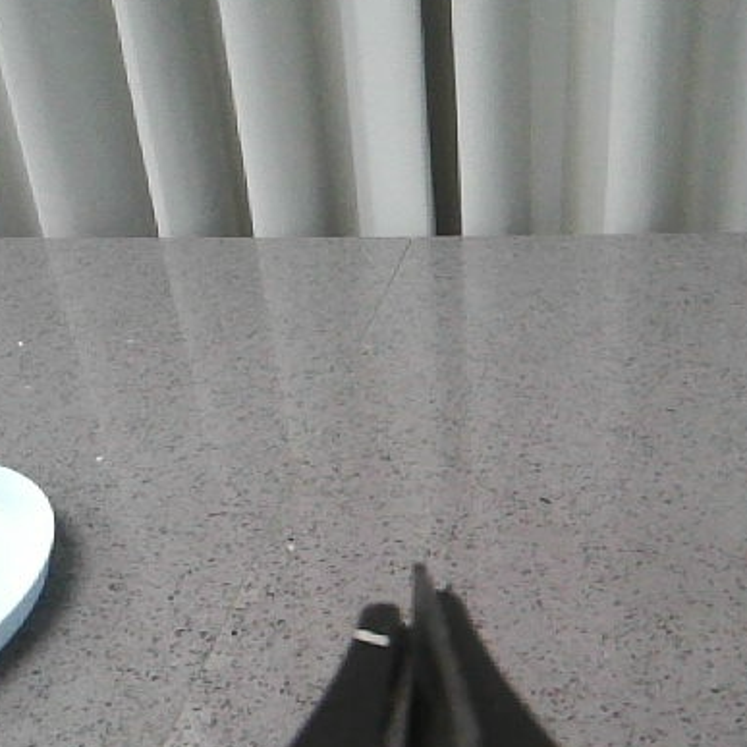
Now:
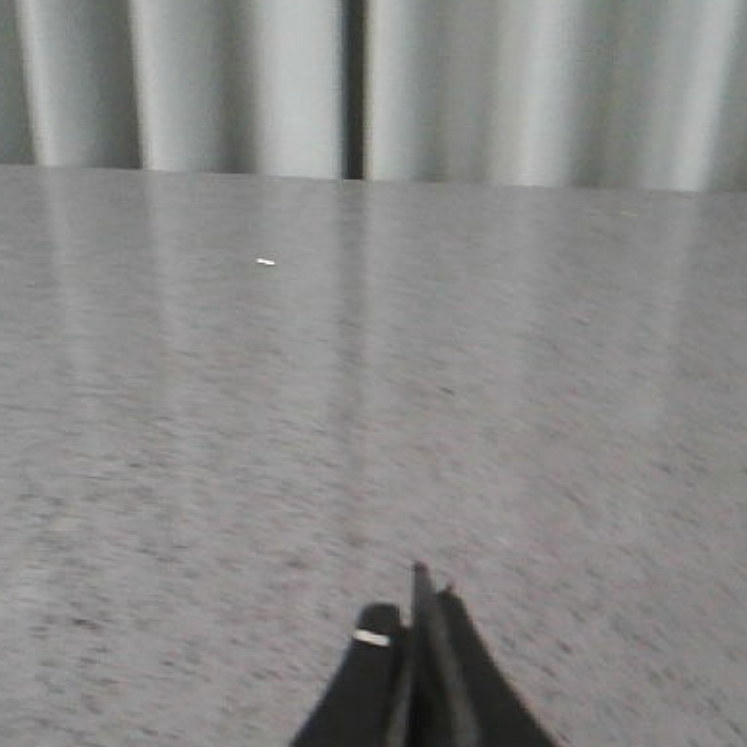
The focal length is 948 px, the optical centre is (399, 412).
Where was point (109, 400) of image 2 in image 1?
[241, 518]
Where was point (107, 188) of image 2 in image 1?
[219, 262]
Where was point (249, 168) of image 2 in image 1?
[348, 231]
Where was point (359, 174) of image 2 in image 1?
[451, 231]
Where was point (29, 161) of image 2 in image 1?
[146, 234]
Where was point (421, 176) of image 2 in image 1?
[510, 229]
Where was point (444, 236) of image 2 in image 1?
[535, 303]
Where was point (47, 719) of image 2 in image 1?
out of view
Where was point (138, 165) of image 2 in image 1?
[245, 233]
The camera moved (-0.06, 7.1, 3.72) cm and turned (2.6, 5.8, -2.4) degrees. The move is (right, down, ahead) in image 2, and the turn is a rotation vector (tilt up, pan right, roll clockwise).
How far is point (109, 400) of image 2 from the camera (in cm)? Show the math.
Same point in image 1: (241, 518)
Lens distortion: small
Corrected for the turn = (241, 518) rotated by (-2.6, -5.8, 2.4) degrees = (134, 556)
Shift in y = 556 - 400 = 156 px
Pixels from centre = 556 - 412 = 144 px
Depth = (focal length * move down - pixels from centre * move ahead) / shift = (948 * 7.1 - 144 * 3.72) / 156 = (6730.8 - 535.68) / 156 = 6195.12 / 156 = 39.7 cm
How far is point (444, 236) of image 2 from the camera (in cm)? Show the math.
Same point in image 1: (535, 303)
Lens distortion: small
Corrected for the turn = (535, 303) rotated by (-2.6, -5.8, 2.4) degrees = (441, 351)
Shift in y = 351 - 236 = 115 px
Pixels from centre = 351 - 412 = -61 px
Depth = (focal length * move down - pixels from centre * move ahead) / shift = (948 * 7.1 - (-61) * 3.72) / 115 = (6730.8 - (-226.92)) / 115 = 6957.72 / 115 = 60.5 cm
